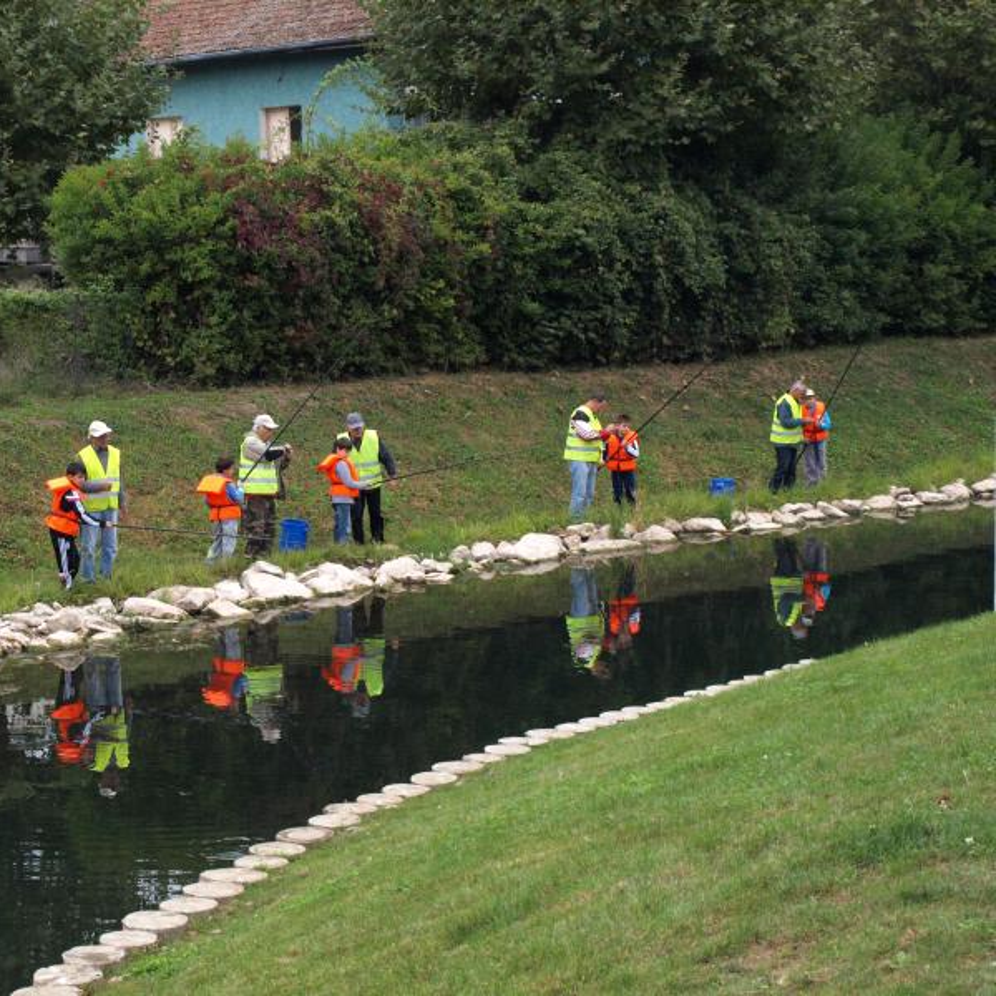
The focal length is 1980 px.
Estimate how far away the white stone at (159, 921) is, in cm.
1085.9
